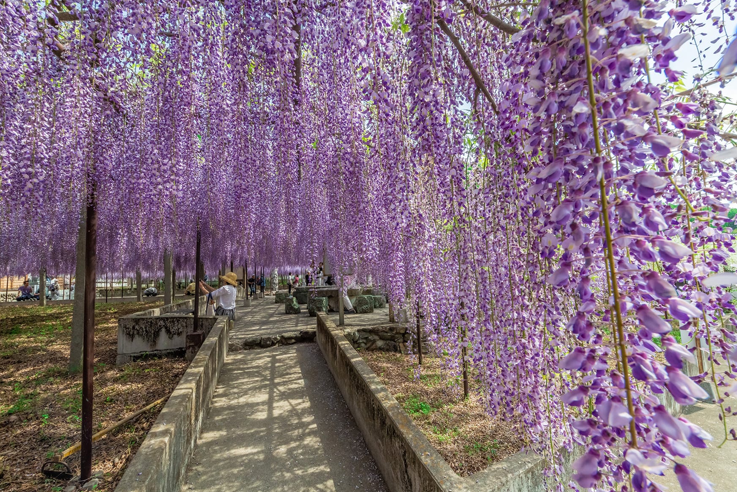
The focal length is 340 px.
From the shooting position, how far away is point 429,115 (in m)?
2.05

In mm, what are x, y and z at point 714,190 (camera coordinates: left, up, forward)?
(-1096, 174, 1075)

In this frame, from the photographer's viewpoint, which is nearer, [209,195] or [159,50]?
[159,50]

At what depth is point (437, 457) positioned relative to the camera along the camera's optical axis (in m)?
2.58

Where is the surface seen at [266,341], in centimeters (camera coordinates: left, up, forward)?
(233, -216, 762)

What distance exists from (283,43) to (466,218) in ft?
6.25

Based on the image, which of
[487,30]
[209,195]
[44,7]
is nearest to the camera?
[487,30]

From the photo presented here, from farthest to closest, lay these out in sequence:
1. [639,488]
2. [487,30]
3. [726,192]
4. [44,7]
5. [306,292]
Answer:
[306,292], [44,7], [487,30], [726,192], [639,488]

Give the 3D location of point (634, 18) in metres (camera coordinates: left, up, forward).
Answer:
(-0.60, 0.52, 0.77)

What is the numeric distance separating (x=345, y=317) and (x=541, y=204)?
9099mm

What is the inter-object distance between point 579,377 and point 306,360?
5889mm

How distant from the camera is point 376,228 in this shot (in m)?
4.99

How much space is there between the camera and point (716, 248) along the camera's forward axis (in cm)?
156

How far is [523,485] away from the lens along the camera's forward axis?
2.69 m

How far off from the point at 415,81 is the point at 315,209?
454 centimetres

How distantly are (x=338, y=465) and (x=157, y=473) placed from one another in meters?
1.74

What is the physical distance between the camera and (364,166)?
407 centimetres

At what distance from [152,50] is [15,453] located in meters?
3.92

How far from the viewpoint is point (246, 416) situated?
436cm

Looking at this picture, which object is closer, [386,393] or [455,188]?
[455,188]

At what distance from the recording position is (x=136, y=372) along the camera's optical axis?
17.4 feet

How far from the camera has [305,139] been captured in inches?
172

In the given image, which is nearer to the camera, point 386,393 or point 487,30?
point 487,30
